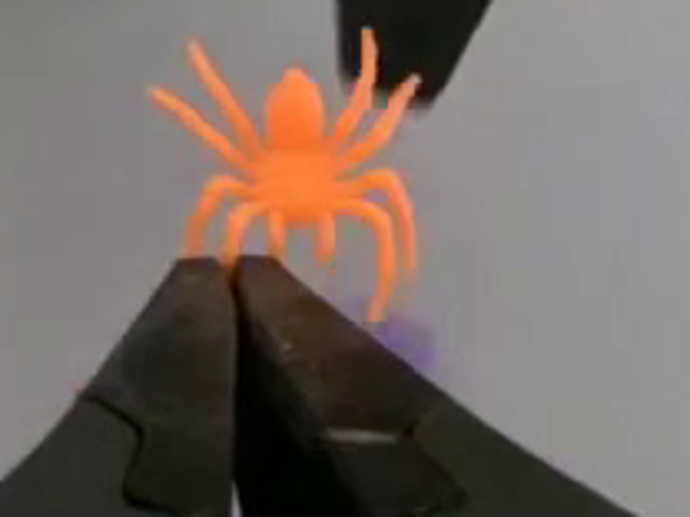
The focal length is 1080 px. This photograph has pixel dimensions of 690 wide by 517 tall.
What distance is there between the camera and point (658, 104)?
1.002ft

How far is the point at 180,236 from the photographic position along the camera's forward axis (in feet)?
0.72

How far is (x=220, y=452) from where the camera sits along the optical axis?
69mm

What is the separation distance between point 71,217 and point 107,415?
0.14 metres

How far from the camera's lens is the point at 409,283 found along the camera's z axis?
241 millimetres

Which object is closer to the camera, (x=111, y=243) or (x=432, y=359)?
(x=111, y=243)

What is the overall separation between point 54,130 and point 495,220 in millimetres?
104

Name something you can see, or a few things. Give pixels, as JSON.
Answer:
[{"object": "orange spider", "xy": [296, 164]}]

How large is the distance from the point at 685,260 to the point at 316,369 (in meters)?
0.21

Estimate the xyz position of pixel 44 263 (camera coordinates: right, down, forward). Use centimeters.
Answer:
(-5.8, 0.1, 20.3)

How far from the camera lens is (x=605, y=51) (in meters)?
0.31

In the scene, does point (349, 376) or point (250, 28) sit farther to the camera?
point (250, 28)

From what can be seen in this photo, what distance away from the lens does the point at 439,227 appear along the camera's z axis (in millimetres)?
252

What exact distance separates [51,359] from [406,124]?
4.27 inches

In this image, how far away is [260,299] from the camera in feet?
0.31

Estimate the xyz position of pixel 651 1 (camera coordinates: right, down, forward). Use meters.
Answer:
(0.086, -0.075, 0.328)

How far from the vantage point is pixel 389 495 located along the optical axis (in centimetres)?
6.6

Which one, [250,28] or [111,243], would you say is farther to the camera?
[250,28]
